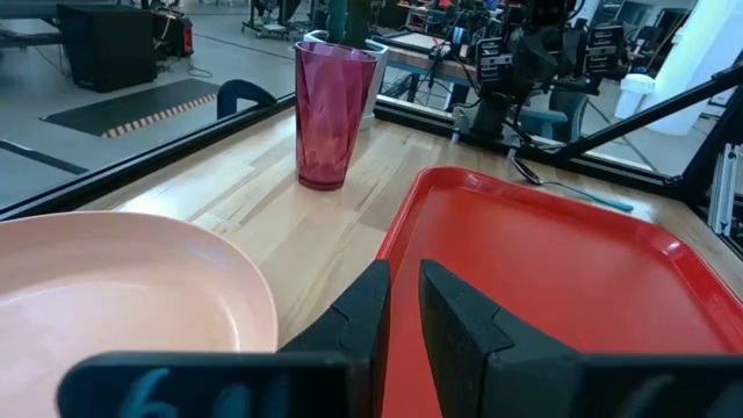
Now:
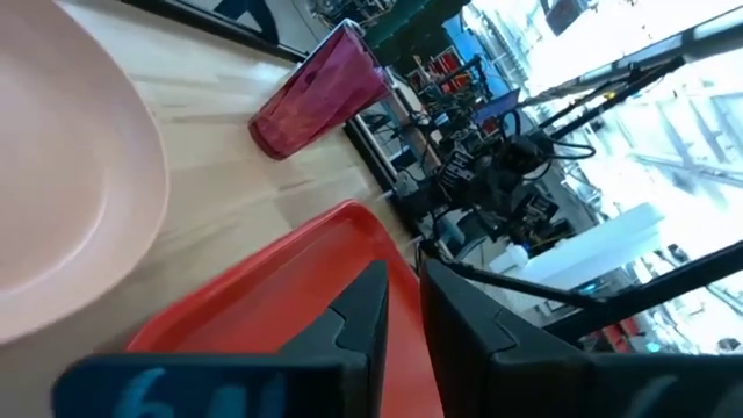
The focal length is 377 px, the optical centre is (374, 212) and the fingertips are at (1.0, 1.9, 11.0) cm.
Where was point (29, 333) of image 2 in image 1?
out of view
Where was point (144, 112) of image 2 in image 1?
[213, 235]
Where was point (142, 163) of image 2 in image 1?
[238, 272]
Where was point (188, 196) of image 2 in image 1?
[290, 269]
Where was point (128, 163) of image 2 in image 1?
[230, 279]
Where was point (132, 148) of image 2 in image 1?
[225, 266]
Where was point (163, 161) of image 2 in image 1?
[246, 259]
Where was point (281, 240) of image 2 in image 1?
[383, 246]
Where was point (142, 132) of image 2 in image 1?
[222, 251]
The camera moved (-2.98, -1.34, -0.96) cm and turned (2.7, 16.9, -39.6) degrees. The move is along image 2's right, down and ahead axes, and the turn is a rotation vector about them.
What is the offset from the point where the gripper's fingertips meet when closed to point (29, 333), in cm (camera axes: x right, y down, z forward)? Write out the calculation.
Same point in image 1: out of view, so can't triangulate
Depth ≈ 15.8 cm
Right of the camera = (x − centre x) × depth ÷ focal length = (29 − 374) × 15.8 ÷ 377 = -14.5 cm
Down from the camera = (y − centre y) × depth ÷ focal length = (333 − 212) × 15.8 ÷ 377 = 5.1 cm
Offset = (right, down, depth) − fingertips = (-14.5, 5.1, 15.8) − (1.0, 1.9, 11.0) = (-15.5, 3.2, 4.8) cm
Is that point where the fingertips would close? no
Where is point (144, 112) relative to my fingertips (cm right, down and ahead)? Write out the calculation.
Same point in image 1: (213, 235)
Lens distortion: small
With the camera's turn undone = (213, 235) rotated by (-2.7, -16.9, 39.6) degrees = (90, 87)
Parallax in x = 90 − 144 = -54 px
Pixels from centre = 90 − 374 = -284 px
Depth = (focal length × move right − pixels from centre × move ahead) ÷ parallax = (377 × (-2.98) − (-284) × (-0.96)) ÷ (-54) = (-1123.46 − 272.64) ÷ (-54) = -1396.1 ÷ (-54) = 25.9 cm
Right of the camera = (x − centre x) × depth ÷ focal length = (144 − 374) × 25.9 ÷ 377 = -15.8 cm
Down from the camera = (y − centre y) × depth ÷ focal length = (112 − 212) × 25.9 ÷ 377 = -6.9 cm
Offset = (right, down, depth) − fingertips = (-15.8, -6.9, 25.9) − (1.0, 1.9, 11.0) = (-16.8, -8.8, 14.9) cm
Is that point where the fingertips would close? no
